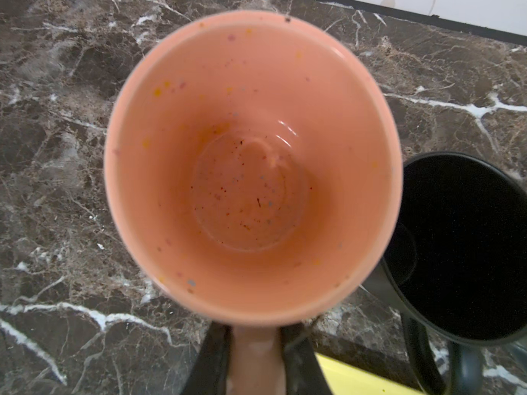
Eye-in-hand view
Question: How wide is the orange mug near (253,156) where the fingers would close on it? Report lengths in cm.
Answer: About 8.9 centimeters.

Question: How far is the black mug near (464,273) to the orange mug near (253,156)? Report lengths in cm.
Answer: About 15.9 centimeters.

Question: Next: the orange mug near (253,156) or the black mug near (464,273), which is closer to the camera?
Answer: The orange mug.

